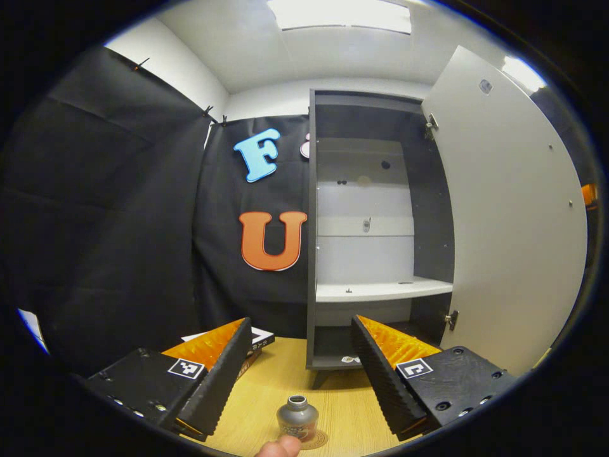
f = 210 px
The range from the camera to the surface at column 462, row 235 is 353mm.
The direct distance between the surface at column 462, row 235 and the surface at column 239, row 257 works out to 805mm.
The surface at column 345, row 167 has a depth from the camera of 686mm.
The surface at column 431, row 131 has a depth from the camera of 427mm.
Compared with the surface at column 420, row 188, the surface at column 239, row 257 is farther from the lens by 272mm.
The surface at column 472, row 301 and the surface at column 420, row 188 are 421mm apart.
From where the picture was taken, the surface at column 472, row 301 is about 285mm away.
